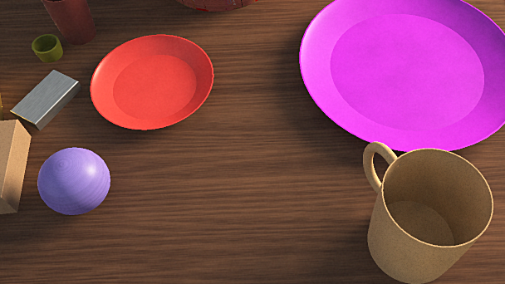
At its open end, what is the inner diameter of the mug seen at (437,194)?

~3.5 in.

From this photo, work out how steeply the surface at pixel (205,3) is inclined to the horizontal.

~72°.

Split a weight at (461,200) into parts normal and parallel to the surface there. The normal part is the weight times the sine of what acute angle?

~1°.

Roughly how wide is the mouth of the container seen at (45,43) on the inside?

~1.1 in.

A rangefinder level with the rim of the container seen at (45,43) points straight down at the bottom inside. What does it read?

~0.7 in.

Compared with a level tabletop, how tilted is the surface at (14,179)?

~90°.

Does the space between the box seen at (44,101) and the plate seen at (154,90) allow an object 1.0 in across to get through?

Nope.

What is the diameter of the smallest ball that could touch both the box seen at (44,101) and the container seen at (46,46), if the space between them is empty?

~1.0 in.

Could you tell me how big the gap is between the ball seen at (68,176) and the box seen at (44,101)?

~3.0 in.

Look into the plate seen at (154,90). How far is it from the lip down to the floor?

~0.5 in.

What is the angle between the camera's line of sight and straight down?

~32°.

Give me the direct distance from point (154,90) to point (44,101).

~4.8 in.

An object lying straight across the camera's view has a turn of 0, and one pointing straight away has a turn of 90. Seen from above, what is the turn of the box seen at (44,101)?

~59°.

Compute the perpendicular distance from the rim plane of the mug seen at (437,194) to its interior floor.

~3.9 in.

